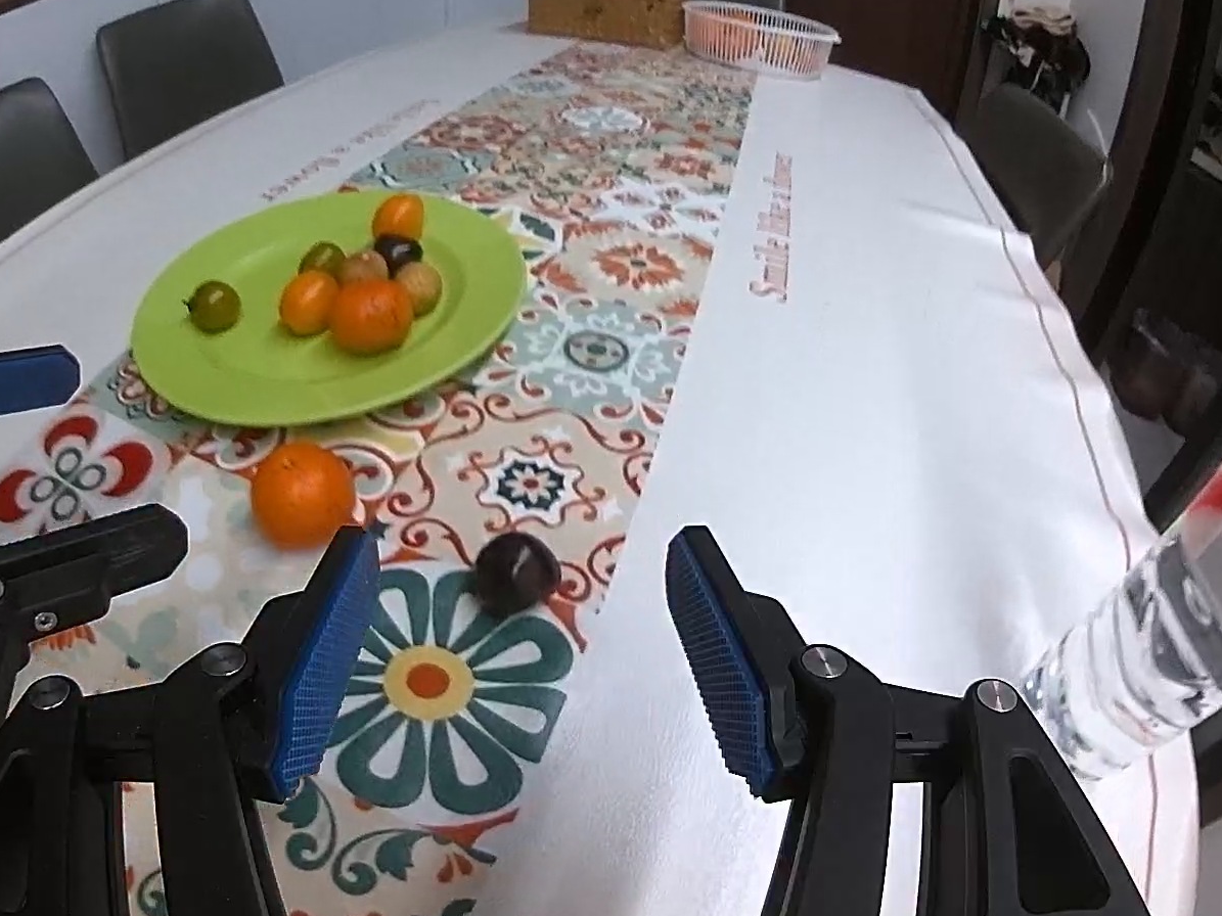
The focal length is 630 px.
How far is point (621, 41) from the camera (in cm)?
92.7
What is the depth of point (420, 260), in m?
0.353
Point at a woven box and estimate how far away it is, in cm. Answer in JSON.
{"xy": [567, 7], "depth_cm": 93.0}
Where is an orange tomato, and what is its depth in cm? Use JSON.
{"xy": [311, 293], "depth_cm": 30.5}
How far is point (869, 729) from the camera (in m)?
0.062
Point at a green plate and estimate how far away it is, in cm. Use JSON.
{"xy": [260, 376], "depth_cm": 28.9}
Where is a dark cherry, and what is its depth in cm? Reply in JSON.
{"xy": [515, 569], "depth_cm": 19.7}
